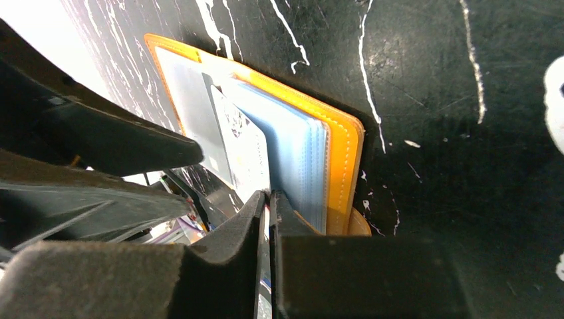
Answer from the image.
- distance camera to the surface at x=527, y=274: 7.3 cm.
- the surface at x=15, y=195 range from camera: 13.0 cm.
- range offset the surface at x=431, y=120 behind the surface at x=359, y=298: 4.3 cm.
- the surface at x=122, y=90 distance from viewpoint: 43.9 cm.
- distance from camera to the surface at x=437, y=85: 6.8 cm.
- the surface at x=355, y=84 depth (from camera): 8.7 cm.
